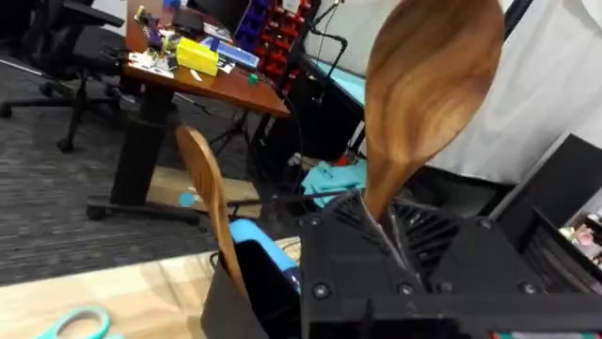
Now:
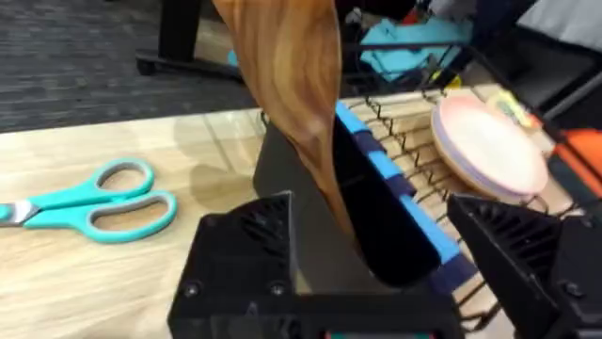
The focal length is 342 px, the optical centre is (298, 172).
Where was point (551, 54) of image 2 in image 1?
[461, 185]
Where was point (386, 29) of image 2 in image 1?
[323, 170]
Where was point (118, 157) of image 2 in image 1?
[77, 306]
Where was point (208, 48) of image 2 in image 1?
[160, 192]
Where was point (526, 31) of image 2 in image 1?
[433, 170]
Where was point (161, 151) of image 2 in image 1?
[116, 297]
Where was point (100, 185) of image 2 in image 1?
[58, 335]
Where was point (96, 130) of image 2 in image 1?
[59, 283]
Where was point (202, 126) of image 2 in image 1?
[156, 271]
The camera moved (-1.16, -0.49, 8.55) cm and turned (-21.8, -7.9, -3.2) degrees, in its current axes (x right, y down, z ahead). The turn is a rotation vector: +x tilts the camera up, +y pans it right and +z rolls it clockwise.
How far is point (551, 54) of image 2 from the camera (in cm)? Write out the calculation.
Same point in image 1: (461, 185)
Lens distortion: small
With the camera's turn undone = (461, 185) rotated by (21.8, 7.9, 3.2) degrees = (538, 58)
Parallax in x = 538 − 551 = -13 px
Pixels from centre = 538 − 298 = 240 px
Depth = (focal length × move right − pixels from centre × move ahead) / parallax = (342 × (-1.16) − 240 × 8.55) / (-13) = (-396.72 − 2052) / (-13) = -2448.72 / (-13) = 188.4 cm
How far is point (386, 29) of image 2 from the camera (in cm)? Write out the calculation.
Same point in image 1: (323, 170)
Lens distortion: small
With the camera's turn undone = (323, 170) rotated by (21.8, 7.9, 3.2) degrees = (380, 34)
Parallax in x = 380 − 386 = -6 px, too small to triangulate
Estimated depth ≈ 189.9 cm
